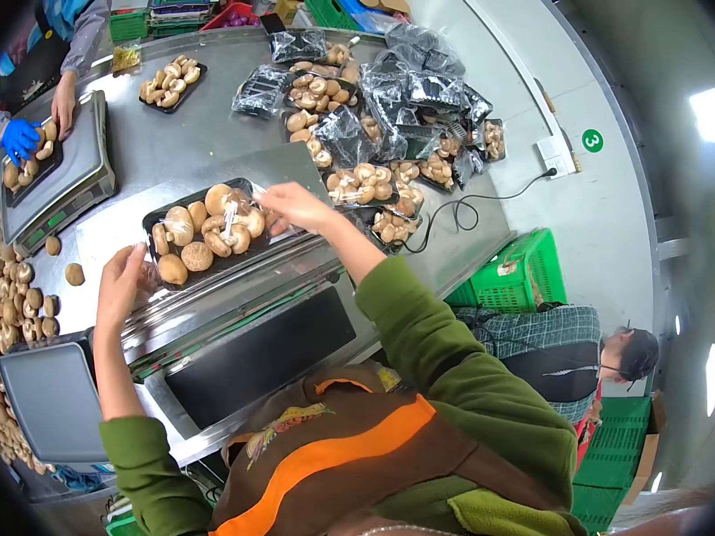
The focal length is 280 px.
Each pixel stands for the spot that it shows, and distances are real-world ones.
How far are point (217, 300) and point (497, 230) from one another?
117.4 cm

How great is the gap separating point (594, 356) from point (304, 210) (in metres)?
0.815

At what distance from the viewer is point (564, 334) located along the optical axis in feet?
1.915

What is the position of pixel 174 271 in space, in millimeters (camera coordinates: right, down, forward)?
(-264, 6, 331)

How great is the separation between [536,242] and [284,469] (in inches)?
42.13

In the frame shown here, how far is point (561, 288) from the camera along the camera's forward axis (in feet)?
3.497

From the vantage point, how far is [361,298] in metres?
0.427

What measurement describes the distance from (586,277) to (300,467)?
136.9 centimetres

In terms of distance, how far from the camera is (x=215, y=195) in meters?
0.368

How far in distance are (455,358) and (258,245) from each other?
0.334 meters

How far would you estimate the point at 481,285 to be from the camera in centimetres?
102.4

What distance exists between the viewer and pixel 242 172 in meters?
0.439

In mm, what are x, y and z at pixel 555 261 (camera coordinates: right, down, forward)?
(940, -21, 1057)

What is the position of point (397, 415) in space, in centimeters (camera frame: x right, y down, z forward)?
(3.6, 13.9, 22.8)

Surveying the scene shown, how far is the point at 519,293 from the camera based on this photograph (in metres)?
0.880

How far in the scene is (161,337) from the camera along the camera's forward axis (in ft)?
1.110

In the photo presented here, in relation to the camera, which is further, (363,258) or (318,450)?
(363,258)

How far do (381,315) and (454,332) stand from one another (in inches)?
4.68

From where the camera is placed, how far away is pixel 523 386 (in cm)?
22.3
